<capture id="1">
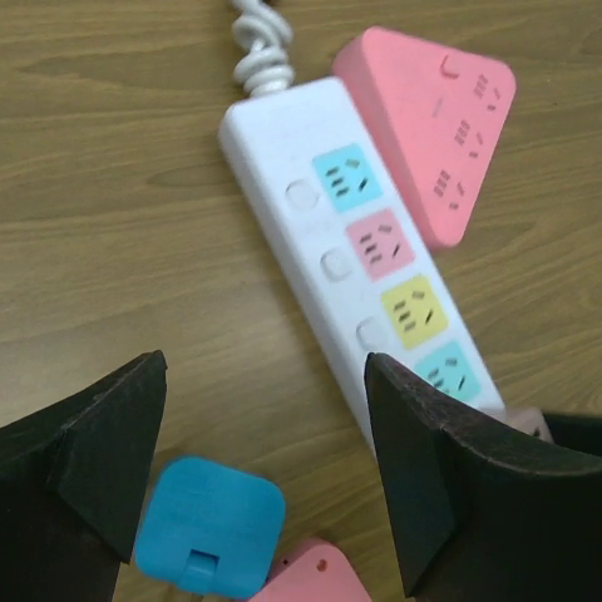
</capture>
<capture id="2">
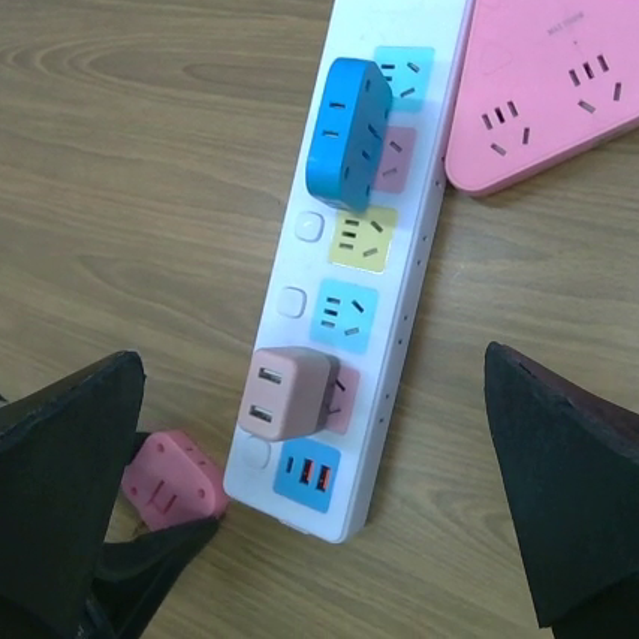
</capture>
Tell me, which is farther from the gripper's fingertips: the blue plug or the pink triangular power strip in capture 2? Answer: The pink triangular power strip.
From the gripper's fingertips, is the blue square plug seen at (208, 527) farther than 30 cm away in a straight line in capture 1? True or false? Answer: False.
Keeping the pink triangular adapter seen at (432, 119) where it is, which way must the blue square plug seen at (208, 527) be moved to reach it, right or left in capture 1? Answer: Right.
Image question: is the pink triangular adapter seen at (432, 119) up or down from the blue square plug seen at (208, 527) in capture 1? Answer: Up.
